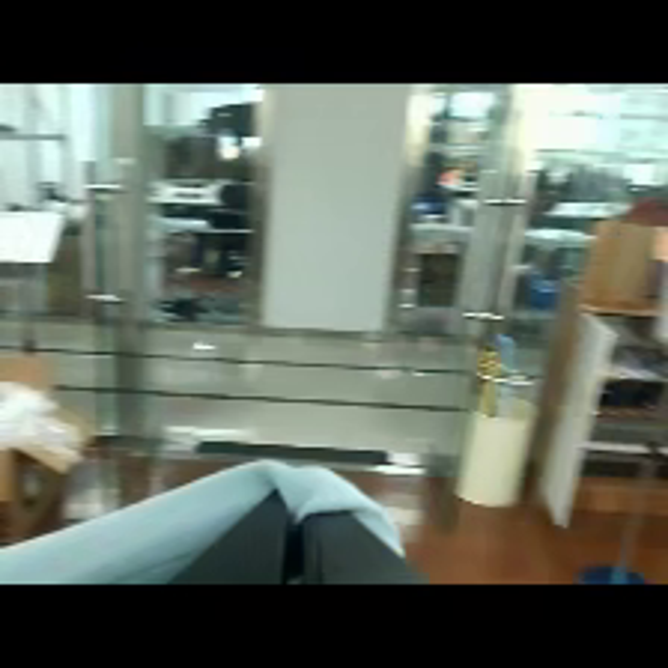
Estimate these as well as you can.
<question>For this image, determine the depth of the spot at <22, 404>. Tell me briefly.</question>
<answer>The spot at <22, 404> has a depth from the camera of 6.2 ft.</answer>
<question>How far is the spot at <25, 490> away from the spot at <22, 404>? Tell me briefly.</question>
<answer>The straight-line distance between the spot at <25, 490> and the spot at <22, 404> is 0.8 ft.</answer>
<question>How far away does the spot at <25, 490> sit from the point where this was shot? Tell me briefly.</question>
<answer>Relative to the camera, the spot at <25, 490> sits at a depth of 6.1 ft.</answer>
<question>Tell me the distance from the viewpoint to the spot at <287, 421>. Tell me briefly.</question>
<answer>The spot at <287, 421> sits 7.0 ft from the camera.</answer>
